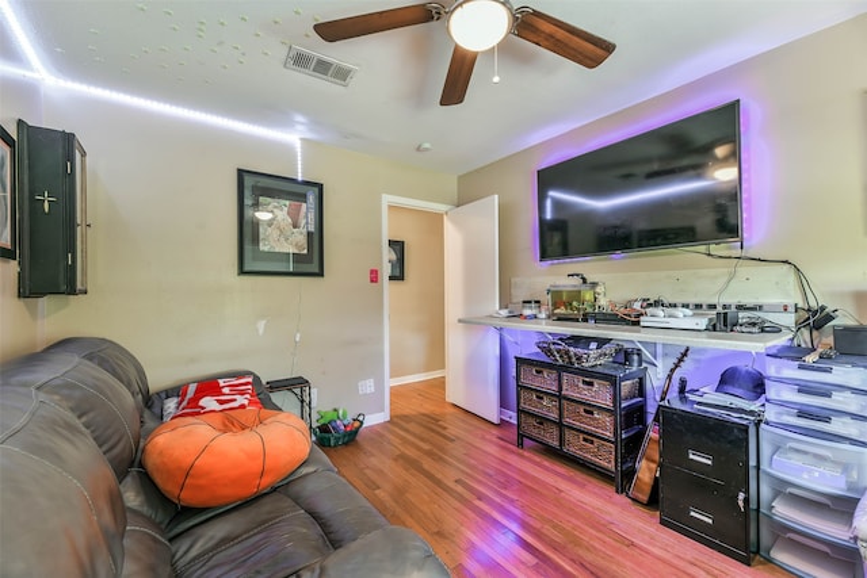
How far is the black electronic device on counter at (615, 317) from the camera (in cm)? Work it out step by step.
Edges: (585, 316), (639, 319)
Real size ≈ 35.4 cm
Size in pixels = √((639 - 585)² + (319 - 316)²) = 54 px
Focal length ≈ 360 px
Distance from the camera = focal length × real size / size in pixels = 360 × 35.4 / 54 = 236.0 cm
